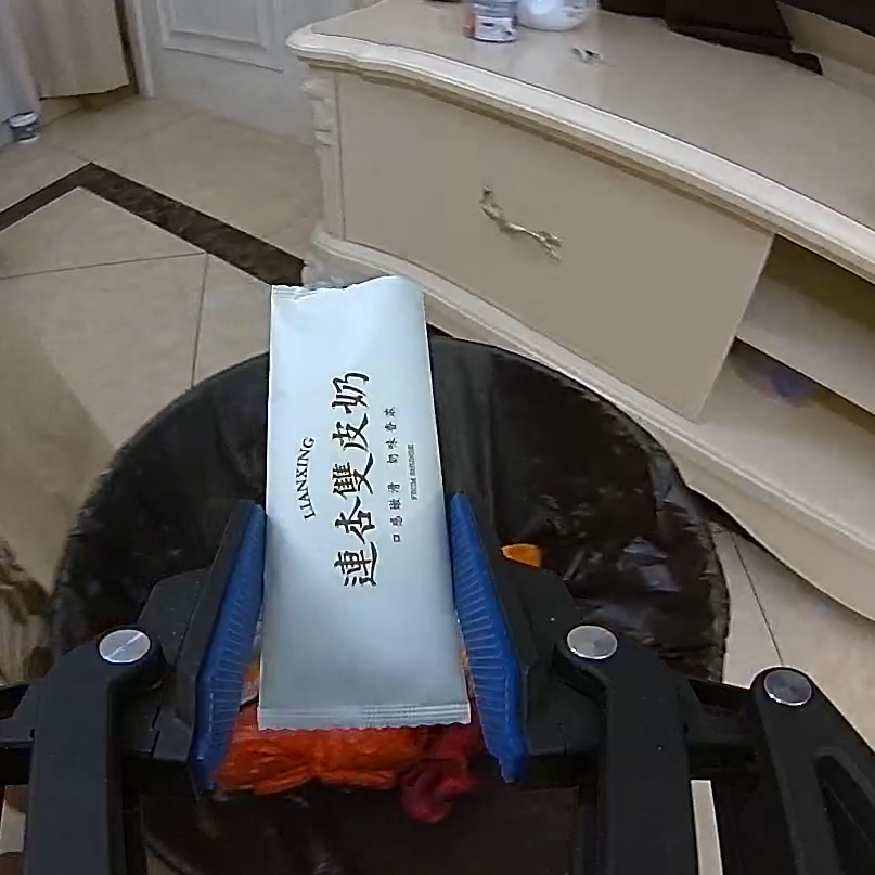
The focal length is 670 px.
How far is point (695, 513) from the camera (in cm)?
25.1
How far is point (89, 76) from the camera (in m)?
1.918
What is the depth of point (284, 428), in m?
0.126
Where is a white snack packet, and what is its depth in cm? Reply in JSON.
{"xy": [361, 641], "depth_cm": 10.5}
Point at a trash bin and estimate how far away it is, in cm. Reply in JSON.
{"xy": [566, 475], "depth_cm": 32.2}
